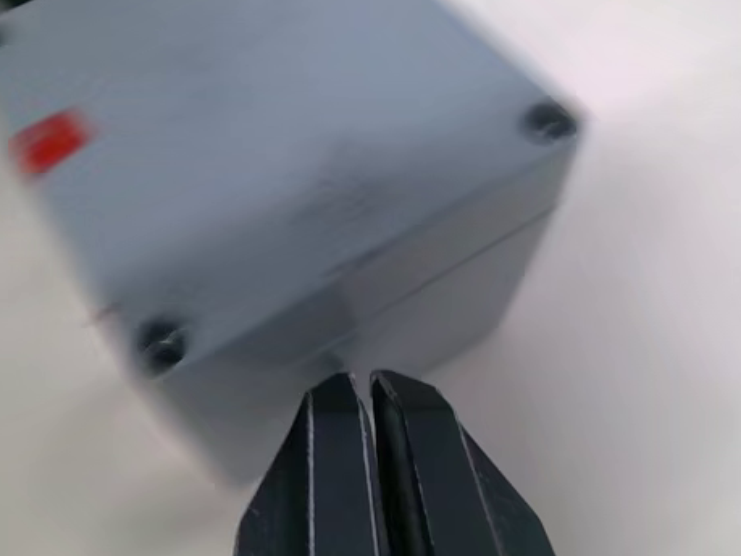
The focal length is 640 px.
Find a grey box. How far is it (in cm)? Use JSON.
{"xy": [315, 176], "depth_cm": 8.7}
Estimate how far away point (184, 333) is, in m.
0.078
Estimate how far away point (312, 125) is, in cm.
9.1
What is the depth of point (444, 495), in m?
0.069
